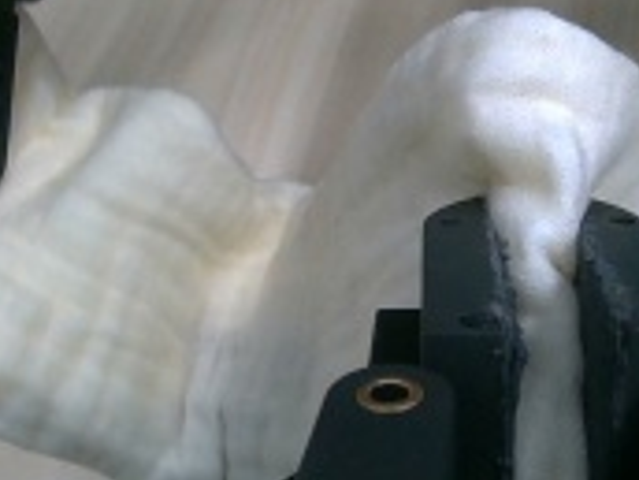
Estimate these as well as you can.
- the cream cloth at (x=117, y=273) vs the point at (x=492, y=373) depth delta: 9.8 centimetres
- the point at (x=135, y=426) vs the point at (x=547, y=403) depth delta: 8.0 centimetres
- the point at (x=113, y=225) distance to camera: 17.6 centimetres
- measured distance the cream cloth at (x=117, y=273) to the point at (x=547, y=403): 10.8 centimetres
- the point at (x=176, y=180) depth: 18.2 centimetres
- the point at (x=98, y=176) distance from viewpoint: 17.7 centimetres
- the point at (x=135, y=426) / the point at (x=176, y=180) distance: 5.2 centimetres
